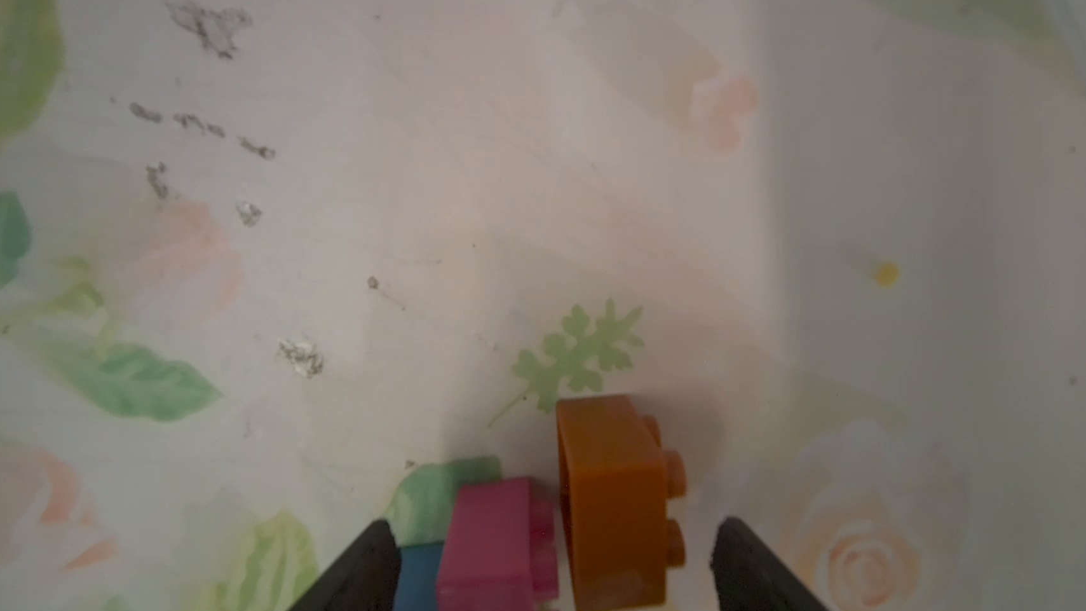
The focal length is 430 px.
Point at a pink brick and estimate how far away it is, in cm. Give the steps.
Pixel: (500, 561)
Endpoints: (438, 573), (557, 565)
Size in the image = √((557 - 438)² + (573 - 565)²) = 119 px
Actual size ≈ 2.6 cm
Depth = focal length · actual size / size in the image = 430 · 2.6 / 119 = 9.4 cm
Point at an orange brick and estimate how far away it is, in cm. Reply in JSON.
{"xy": [623, 479], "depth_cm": 8.8}
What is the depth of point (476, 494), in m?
0.112
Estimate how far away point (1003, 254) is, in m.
0.118
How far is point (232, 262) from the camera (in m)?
0.106
